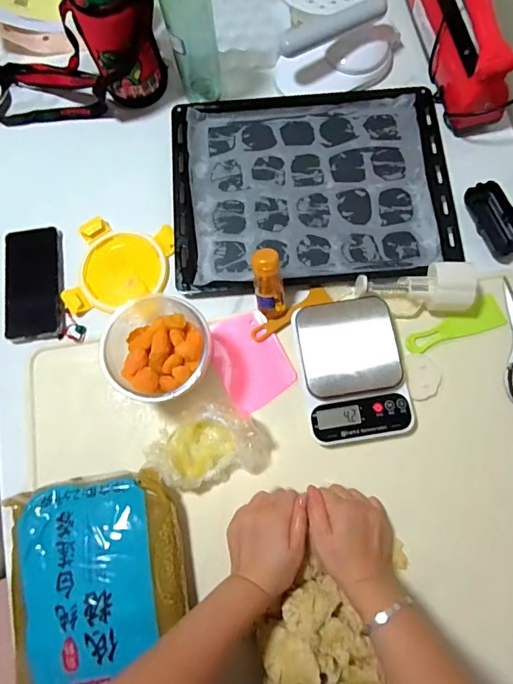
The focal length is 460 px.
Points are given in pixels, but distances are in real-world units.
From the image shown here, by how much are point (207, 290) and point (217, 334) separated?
0.206 feet

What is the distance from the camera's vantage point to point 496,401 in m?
0.582

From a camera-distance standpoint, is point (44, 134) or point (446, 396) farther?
point (44, 134)

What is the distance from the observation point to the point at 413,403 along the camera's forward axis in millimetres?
583

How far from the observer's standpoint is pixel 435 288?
1.880 feet

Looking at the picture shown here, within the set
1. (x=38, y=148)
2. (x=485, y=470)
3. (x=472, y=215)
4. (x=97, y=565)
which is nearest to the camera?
(x=97, y=565)

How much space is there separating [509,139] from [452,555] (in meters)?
0.594

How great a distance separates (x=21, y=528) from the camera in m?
0.532

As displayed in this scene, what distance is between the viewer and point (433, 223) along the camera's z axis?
631 mm

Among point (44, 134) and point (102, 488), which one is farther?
point (44, 134)

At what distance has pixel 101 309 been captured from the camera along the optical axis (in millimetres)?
643

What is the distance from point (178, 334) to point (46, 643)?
0.361m

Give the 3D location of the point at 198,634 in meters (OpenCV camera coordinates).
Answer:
(-0.049, 0.252, 0.398)

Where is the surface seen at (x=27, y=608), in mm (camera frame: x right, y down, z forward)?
(-251, 293, 513)

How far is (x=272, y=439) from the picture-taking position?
0.588 meters

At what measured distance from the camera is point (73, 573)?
507mm

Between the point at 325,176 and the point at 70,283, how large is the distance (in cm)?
40.2

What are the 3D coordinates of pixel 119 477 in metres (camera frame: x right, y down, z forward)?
(-0.162, 0.161, 0.549)

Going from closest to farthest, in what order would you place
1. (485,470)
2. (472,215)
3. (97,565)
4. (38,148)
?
(97,565)
(485,470)
(472,215)
(38,148)

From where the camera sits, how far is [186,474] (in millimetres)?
554

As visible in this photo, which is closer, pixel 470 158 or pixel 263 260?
pixel 263 260

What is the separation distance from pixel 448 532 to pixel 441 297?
292mm

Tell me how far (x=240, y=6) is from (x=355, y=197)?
347mm
